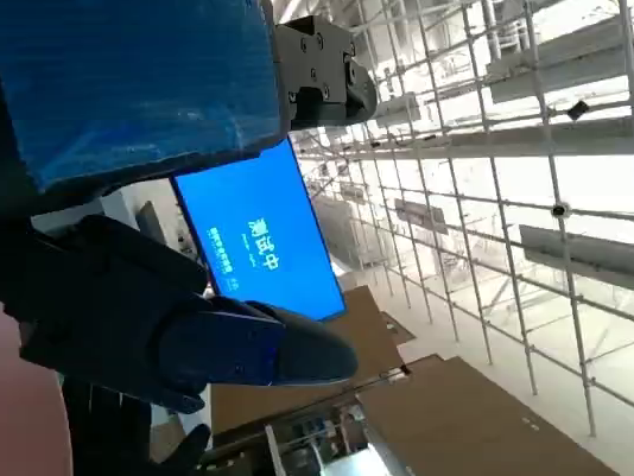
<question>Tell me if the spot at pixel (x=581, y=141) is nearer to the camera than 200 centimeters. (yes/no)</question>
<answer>no</answer>
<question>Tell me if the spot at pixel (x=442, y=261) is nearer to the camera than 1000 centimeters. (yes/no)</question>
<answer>yes</answer>
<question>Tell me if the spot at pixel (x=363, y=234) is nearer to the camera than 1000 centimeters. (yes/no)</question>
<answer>yes</answer>
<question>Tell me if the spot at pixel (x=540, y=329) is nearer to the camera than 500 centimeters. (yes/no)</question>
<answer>yes</answer>
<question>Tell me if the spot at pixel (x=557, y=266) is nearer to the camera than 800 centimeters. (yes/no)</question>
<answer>yes</answer>
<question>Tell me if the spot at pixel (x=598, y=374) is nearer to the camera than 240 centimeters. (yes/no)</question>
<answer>no</answer>
